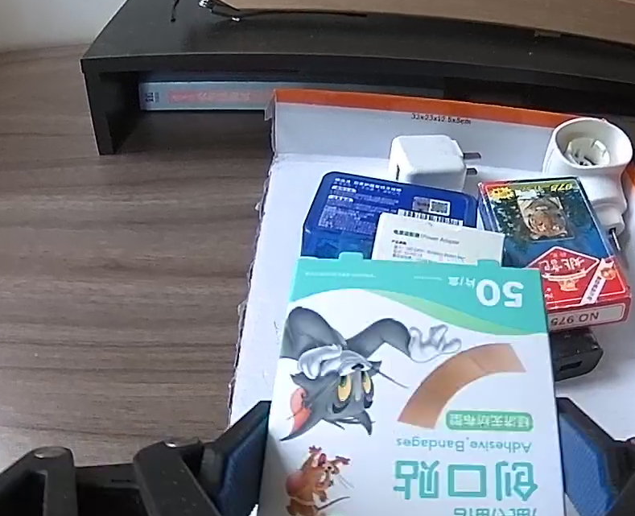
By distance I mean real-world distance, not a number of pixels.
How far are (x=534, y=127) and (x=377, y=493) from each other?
0.33 m

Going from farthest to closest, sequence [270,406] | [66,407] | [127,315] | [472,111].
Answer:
[472,111] → [127,315] → [66,407] → [270,406]

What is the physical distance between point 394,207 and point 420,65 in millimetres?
114

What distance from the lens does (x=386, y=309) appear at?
15.0 centimetres

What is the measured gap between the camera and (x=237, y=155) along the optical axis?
16.47 inches

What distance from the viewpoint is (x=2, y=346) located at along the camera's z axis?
0.957 ft

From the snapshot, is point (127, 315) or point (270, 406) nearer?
point (270, 406)

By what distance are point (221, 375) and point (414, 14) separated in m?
0.28

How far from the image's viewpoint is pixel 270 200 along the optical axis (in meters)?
0.38

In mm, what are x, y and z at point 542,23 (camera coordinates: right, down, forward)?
(163, -178, 403)

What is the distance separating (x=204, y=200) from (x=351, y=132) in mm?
109

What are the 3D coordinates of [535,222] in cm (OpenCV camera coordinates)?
(11.2, -1.9, 29.6)

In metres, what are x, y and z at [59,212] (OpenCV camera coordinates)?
(-0.172, -0.030, 0.371)

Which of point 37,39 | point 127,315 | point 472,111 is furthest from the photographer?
point 37,39

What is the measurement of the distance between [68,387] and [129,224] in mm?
121

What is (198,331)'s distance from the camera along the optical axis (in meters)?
0.30

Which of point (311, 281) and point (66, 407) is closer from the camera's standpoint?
point (311, 281)

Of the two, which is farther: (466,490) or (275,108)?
(275,108)

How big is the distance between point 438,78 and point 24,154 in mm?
313

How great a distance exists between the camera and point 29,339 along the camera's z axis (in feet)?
0.97

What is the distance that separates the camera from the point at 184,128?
1.457 ft

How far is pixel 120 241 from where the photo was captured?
353 mm

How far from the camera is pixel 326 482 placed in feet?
0.41
